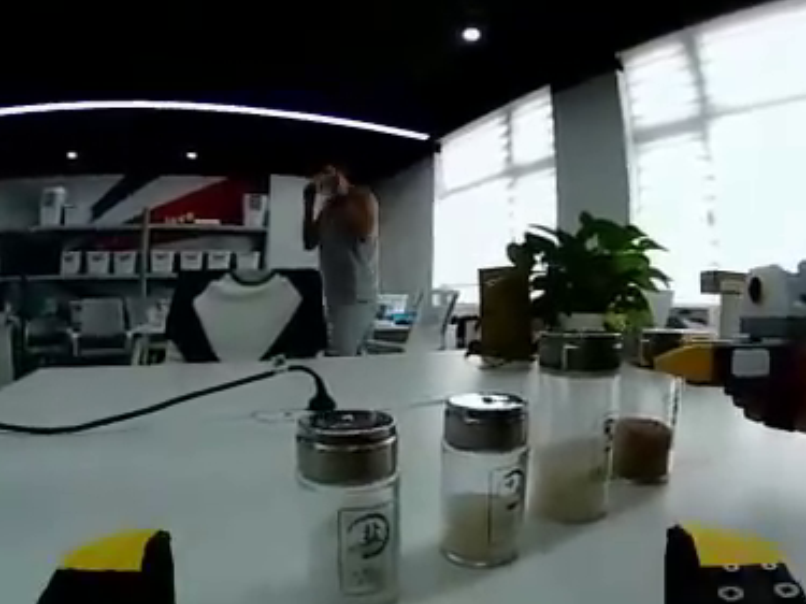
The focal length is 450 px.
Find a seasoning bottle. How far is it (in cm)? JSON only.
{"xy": [482, 424], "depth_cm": 21.9}
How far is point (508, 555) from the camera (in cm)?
22.3
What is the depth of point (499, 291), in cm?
115.9
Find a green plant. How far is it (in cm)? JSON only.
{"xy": [592, 269], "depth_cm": 94.4}
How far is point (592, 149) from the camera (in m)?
2.758
